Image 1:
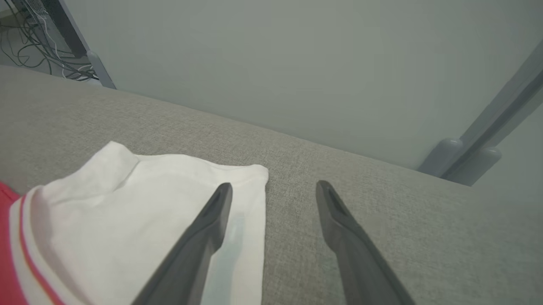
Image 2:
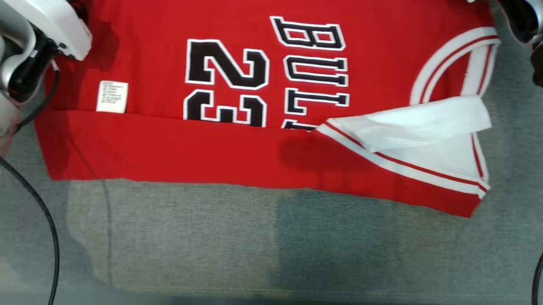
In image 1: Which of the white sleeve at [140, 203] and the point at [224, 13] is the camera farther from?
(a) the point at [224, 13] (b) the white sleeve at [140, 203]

a

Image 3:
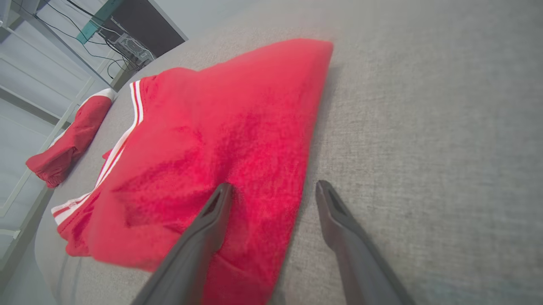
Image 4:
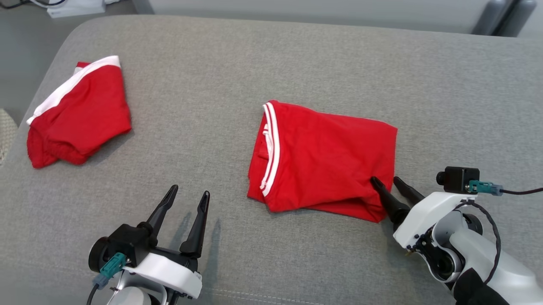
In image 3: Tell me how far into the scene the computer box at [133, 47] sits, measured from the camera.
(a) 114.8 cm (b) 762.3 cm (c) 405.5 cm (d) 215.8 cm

a

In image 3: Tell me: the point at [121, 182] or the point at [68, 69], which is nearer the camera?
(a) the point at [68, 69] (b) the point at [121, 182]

b

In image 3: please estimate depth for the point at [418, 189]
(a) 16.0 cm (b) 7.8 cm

b

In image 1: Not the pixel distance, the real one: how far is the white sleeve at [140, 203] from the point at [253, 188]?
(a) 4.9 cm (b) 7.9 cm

b

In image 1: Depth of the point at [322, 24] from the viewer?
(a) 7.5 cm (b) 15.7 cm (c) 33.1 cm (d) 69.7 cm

c

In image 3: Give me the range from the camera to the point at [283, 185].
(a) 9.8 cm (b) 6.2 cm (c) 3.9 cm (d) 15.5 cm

a

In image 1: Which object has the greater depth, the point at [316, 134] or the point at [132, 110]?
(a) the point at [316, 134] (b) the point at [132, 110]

a

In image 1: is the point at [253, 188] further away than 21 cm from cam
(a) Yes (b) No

b

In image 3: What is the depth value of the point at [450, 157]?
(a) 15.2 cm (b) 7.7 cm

b

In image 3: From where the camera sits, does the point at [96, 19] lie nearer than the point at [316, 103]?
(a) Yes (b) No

b

